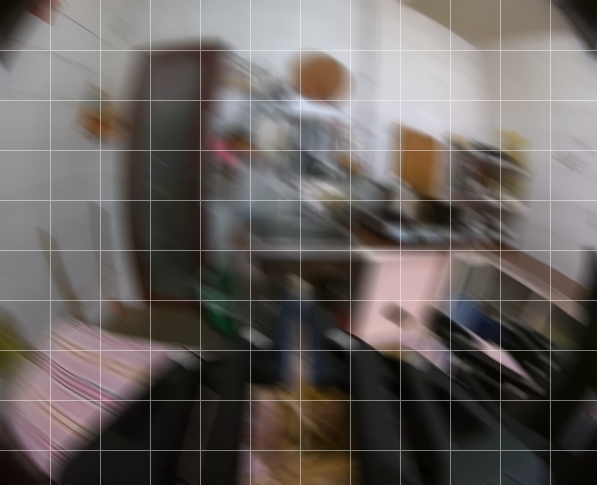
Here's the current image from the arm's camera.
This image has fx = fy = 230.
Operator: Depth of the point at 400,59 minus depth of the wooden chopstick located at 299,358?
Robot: The depth of the point at 400,59 exceeds that of the wooden chopstick located at 299,358 by 3.6 ft.
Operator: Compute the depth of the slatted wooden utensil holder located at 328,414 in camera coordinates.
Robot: The z-distance from the camera to the slatted wooden utensil holder located at 328,414 is 0.6 ft.
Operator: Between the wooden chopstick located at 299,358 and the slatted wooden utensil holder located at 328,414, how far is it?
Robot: distance from the slatted wooden utensil holder located at 328,414 to the wooden chopstick located at 299,358 is roughly 0.5 ft
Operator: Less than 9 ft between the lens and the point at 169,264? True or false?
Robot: true
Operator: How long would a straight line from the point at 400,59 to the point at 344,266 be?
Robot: The distance of the point at 400,59 from the point at 344,266 is about 5.1 ft.
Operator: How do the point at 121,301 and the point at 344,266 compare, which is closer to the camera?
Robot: The point at 121,301 and the point at 344,266 differ in depth, and the closer of them is the point at 344,266.
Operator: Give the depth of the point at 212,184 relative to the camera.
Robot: The point at 212,184 sits 4.2 ft from the camera.
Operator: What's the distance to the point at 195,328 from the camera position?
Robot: As far as I can tell, the point at 195,328 is 4.4 ft from the camera.
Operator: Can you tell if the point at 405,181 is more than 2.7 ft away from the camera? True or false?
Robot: true
